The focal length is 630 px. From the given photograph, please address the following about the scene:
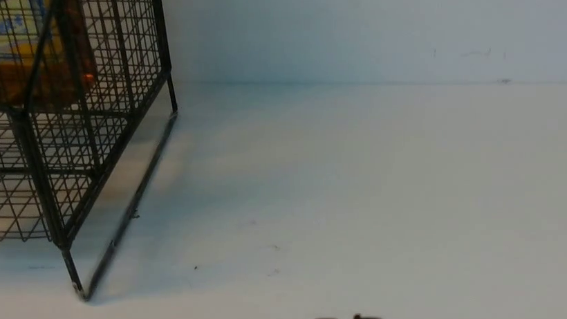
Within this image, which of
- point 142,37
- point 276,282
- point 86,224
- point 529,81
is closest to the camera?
point 276,282

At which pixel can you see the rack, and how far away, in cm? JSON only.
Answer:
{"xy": [45, 171], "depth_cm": 31.7}

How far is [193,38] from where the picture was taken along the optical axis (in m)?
0.583

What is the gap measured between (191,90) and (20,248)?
0.241m

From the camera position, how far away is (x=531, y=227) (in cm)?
39.3

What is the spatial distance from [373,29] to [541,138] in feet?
0.577

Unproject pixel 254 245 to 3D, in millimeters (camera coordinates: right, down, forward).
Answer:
(-18, 54, 391)

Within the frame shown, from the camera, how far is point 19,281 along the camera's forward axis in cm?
37.3

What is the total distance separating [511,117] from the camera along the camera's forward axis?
0.523 meters

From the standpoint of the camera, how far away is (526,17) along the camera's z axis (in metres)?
0.549

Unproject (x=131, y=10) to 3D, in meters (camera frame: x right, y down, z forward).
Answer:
(-0.113, -0.112, 0.492)

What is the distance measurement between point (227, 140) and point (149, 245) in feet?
0.448

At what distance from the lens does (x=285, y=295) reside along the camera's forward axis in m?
0.350

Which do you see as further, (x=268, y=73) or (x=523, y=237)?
(x=268, y=73)

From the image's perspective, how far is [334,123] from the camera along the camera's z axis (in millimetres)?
527

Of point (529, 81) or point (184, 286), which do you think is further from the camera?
point (529, 81)

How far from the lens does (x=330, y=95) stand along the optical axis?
57.4 cm

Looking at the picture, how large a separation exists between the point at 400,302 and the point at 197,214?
15.3 cm
